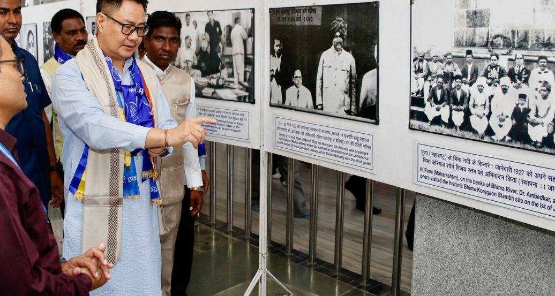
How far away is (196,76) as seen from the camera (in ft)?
12.6

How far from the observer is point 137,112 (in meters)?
2.75

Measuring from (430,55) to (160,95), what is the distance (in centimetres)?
129

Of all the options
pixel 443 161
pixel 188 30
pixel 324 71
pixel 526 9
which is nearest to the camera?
pixel 526 9

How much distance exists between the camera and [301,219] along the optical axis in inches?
234

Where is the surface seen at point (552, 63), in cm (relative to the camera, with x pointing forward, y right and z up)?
(201, 90, 28)

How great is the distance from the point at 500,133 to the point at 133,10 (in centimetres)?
158

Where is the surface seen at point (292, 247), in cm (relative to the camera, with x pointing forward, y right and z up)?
(491, 12, -80)

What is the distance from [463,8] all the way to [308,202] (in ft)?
15.0

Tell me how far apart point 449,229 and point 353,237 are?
108 inches

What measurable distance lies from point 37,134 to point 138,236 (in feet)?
3.87

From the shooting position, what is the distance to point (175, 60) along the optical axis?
156 inches

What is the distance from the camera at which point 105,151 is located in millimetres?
2605

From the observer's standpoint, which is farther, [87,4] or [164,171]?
[87,4]

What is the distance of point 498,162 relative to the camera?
2.23 m

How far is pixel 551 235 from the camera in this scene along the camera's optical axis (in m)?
2.27

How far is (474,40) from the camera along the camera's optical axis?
224cm

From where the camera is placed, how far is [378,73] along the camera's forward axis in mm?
2707

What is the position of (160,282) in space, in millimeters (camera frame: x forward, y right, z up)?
(3131, -596, -690)

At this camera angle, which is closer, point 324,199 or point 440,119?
point 440,119

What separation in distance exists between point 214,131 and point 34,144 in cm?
106

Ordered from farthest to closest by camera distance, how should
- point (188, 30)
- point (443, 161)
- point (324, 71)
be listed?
point (188, 30)
point (324, 71)
point (443, 161)

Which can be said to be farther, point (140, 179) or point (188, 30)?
point (188, 30)
